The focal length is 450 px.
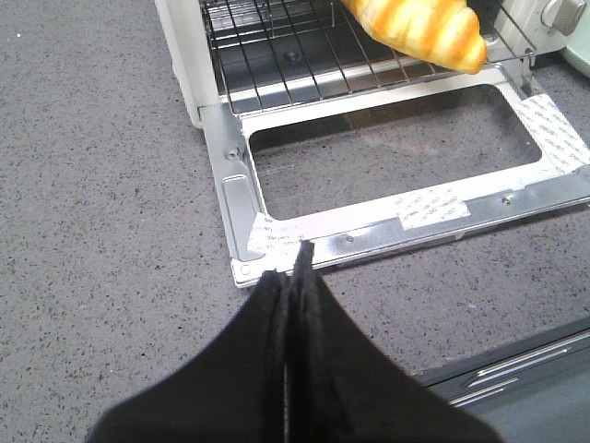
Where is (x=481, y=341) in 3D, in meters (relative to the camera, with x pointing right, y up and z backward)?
(0.124, -0.094, -0.305)

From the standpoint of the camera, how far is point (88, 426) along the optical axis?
284 mm

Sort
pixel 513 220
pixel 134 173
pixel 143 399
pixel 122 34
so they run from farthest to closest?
pixel 122 34
pixel 134 173
pixel 513 220
pixel 143 399

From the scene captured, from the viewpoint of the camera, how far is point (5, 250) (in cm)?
35.5

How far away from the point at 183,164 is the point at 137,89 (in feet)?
0.373

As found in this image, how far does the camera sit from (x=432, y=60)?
0.343 metres

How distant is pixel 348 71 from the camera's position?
394 mm

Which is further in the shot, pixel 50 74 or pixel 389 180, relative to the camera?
pixel 50 74

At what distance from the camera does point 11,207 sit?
0.378 metres

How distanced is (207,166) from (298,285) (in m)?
0.294

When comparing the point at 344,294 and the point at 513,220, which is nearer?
the point at 344,294

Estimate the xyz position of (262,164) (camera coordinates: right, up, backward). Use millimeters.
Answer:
(-29, 32, -394)

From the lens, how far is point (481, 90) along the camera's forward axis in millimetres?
404

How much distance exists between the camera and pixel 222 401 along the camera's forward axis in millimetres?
61

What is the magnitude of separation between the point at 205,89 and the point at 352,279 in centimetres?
18.8

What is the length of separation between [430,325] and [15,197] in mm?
346

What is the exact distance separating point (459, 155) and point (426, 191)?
0.268ft

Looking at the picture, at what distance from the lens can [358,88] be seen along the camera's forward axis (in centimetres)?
38.4

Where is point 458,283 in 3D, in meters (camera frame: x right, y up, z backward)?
(0.118, -0.060, -0.328)

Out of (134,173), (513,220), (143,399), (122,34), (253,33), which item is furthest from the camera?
(122,34)

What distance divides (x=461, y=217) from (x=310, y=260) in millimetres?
222

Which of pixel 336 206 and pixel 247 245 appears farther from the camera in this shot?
pixel 336 206

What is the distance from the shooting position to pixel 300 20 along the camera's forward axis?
1.435 feet
